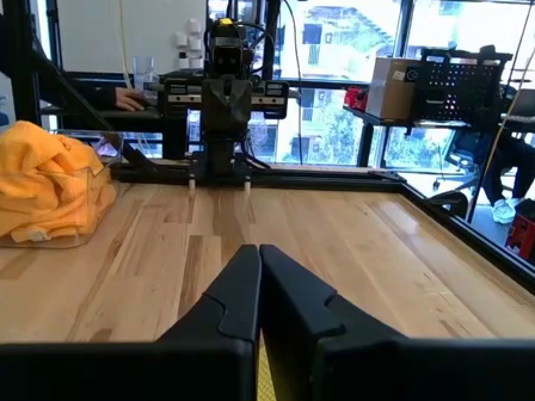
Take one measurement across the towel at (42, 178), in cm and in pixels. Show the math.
Actual size ≈ 14.2 cm
Opposite edges: (42, 129), (42, 240)
Size in pixels = 240 - 129 = 111 px
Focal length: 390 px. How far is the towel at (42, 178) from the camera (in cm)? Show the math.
Distance from the camera = focal length * actual size / size in pixels = 390 * 14.2 / 111 = 49.9 cm
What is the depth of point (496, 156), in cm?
272.0
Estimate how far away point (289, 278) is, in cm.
8.2
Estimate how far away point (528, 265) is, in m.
0.488
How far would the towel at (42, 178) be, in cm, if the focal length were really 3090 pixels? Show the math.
Distance from the camera = focal length * actual size / size in pixels = 3090 * 14.2 / 111 = 395.3 cm
